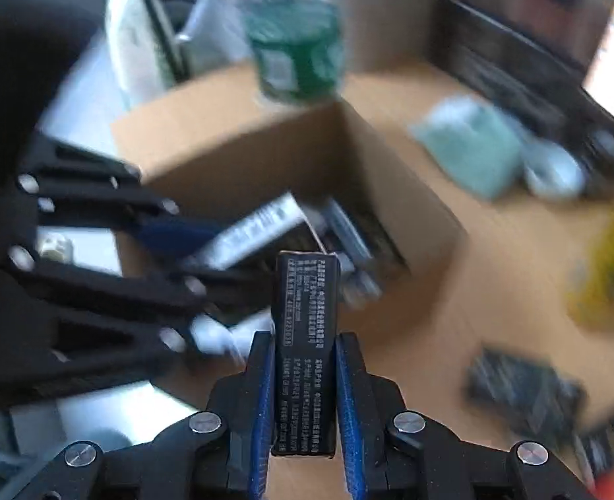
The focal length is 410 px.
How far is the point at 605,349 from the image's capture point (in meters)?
0.28

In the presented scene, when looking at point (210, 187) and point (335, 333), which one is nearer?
point (335, 333)

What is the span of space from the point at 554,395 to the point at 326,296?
0.821ft

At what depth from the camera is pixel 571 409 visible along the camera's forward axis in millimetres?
246

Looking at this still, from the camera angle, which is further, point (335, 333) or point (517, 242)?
point (517, 242)

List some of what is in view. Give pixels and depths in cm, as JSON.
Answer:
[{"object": "black slim box", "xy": [307, 324], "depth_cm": 11.5}]

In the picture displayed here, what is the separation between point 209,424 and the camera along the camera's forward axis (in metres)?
0.08

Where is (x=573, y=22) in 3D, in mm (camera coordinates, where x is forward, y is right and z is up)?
(294, 268, 225)

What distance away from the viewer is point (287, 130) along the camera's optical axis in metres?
0.31

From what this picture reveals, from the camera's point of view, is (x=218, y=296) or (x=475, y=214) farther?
(x=475, y=214)

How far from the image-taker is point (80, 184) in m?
0.14

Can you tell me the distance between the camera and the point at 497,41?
15.60 inches

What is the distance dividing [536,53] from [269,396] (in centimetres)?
44.8

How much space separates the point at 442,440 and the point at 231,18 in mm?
685

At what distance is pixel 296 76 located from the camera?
32.3 centimetres

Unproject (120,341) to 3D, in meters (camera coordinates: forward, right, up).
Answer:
(0.109, -0.055, -0.027)

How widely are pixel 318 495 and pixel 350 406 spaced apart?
22.4 centimetres

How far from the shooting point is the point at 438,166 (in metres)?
0.41
